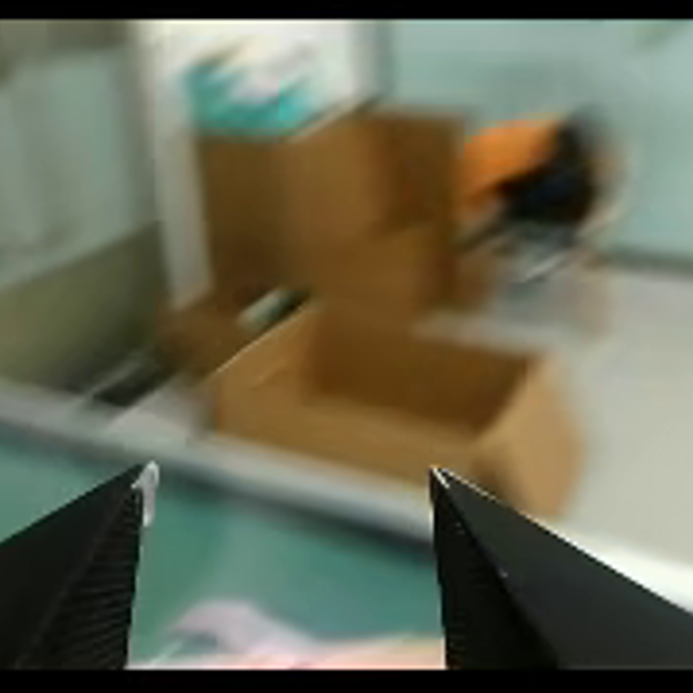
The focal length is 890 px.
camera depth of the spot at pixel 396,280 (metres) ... 1.45
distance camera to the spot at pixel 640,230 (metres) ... 1.59
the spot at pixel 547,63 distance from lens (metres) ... 1.52
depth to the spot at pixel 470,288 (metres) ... 1.50
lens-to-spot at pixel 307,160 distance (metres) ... 1.33
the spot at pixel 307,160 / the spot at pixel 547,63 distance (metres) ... 0.47
